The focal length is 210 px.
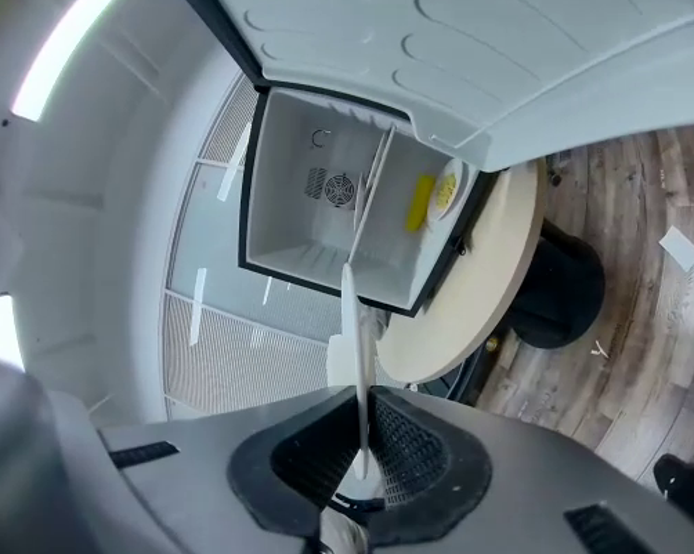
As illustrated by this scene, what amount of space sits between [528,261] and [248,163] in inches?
20.33

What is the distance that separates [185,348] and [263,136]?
1.959m

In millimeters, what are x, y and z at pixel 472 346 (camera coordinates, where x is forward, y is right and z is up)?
(303, 209, -116)

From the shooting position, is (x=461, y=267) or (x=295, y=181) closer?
(x=461, y=267)

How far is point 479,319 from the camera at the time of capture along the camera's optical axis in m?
0.295

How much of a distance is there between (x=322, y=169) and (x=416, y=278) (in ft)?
1.275

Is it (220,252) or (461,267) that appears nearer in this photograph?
(461,267)

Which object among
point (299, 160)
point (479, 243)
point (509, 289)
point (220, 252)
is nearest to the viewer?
point (509, 289)

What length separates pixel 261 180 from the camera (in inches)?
16.03

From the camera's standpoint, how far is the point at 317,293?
151.0 cm

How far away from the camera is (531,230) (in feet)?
0.761

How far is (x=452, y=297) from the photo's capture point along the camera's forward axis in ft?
1.304

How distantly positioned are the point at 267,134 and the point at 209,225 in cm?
146.1

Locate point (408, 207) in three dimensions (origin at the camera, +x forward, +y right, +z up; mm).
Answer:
(557, 170, 196)

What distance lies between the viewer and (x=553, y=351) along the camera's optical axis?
24.27 inches

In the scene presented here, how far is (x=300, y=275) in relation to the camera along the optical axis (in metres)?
0.481

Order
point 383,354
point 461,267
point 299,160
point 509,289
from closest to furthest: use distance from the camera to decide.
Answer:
1. point 509,289
2. point 461,267
3. point 299,160
4. point 383,354

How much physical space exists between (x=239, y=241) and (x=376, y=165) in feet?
1.118

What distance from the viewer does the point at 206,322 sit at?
1527 mm

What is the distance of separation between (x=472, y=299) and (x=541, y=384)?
79.9 centimetres

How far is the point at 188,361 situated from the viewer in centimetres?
156.0

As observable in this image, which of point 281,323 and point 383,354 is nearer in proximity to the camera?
point 383,354

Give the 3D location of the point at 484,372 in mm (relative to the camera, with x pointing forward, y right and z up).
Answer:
(956, 767, -534)
